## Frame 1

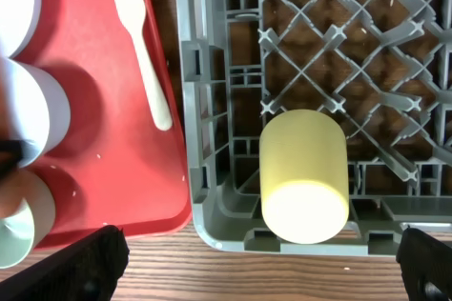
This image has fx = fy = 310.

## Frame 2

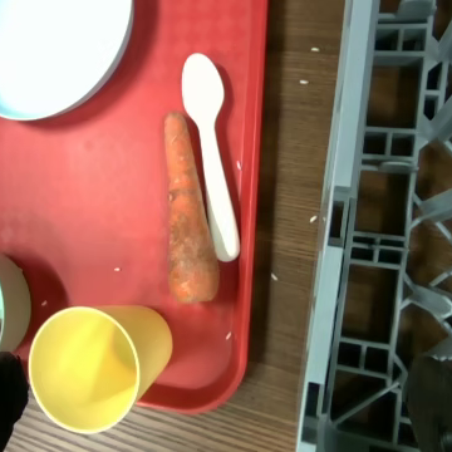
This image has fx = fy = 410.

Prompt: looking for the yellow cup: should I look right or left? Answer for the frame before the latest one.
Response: right

